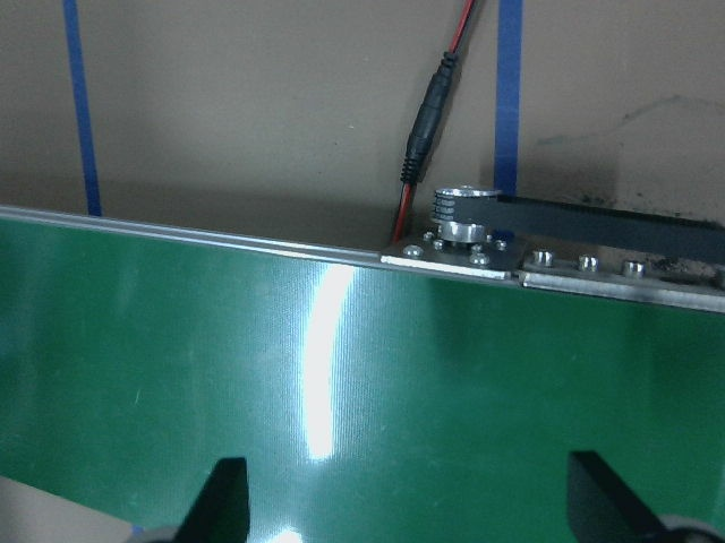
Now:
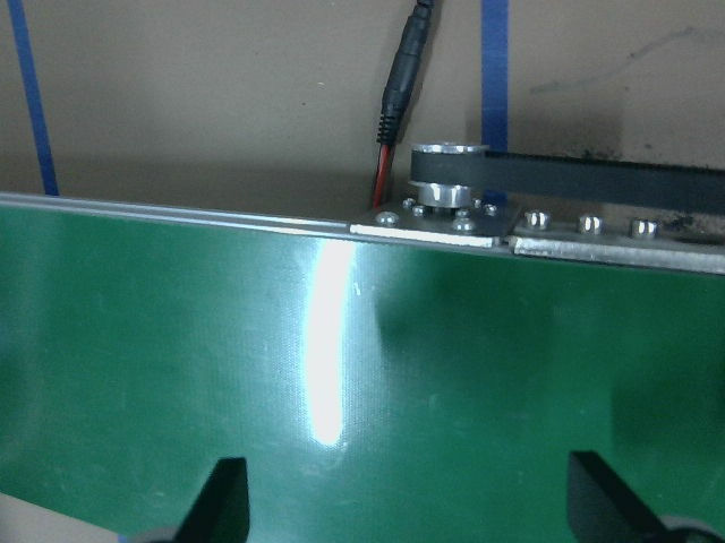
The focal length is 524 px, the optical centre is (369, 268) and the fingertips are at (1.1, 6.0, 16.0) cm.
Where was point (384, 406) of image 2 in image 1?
[385, 412]
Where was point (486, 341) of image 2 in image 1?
[492, 359]
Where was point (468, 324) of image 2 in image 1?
[477, 344]
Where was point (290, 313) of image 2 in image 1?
[303, 328]
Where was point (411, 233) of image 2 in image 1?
[434, 265]
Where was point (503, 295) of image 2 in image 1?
[511, 321]
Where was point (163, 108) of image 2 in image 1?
[203, 141]
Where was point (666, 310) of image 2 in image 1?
[649, 337]
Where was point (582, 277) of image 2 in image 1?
[579, 308]
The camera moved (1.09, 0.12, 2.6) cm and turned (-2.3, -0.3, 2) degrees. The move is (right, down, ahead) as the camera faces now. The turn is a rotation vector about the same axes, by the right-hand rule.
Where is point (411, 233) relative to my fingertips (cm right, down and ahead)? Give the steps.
Same point in image 1: (434, 265)
Lens distortion: small
With the camera's turn undone = (434, 265) rotated by (2.3, 0.3, -2) degrees = (436, 242)
Parallax in x = 436 − 411 = 25 px
Pixels from centre = 436 − 369 = 67 px
Depth = (focal length × move right − pixels from centre × move ahead) ÷ parallax = (524 × 1.09 − 67 × 2.6) ÷ 25 = (571.16 − 174.2) ÷ 25 = 396.96 ÷ 25 = 15.9 cm
Right of the camera = (x − centre x) × depth ÷ focal length = (411 − 369) × 15.9 ÷ 524 = 1.3 cm
Down from the camera = (y − centre y) × depth ÷ focal length = (233 − 268) × 15.9 ÷ 524 = -1.1 cm
From the fingertips = (right, down, depth) − fingertips = (1.3, -1.1, 15.9) − (1.1, 6.0, 16.0) = (0.2, -7.1, -0.1) cm
If I closed now, would that point be between the fingertips? no
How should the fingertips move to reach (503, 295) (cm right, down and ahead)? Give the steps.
Same point in image 1: (511, 321)
Lens distortion: small
With the camera's turn undone = (511, 321) rotated by (2.3, 0.3, -2) degrees = (515, 295)
Parallax in x = 515 − 503 = 12 px
Pixels from centre = 515 − 369 = 146 px
Depth = (focal length × move right − pixels from centre × move ahead) ÷ parallax = (524 × 1.09 − 146 × 2.6) ÷ 12 = (571.16 − 379.6) ÷ 12 = 191.56 ÷ 12 = 16.0 cm
Right of the camera = (x − centre x) × depth ÷ focal length = (503 − 369) × 16.0 ÷ 524 = 4.1 cm
Down from the camera = (y − centre y) × depth ÷ focal length = (295 − 268) × 16.0 ÷ 524 = 0.8 cm
From the fingertips = (right, down, depth) − fingertips = (4.1, 0.8, 16.0) − (1.1, 6.0, 16.0) = (3.0, -5.2, 0.0) cm
If I closed now, would that point be between the fingertips? no
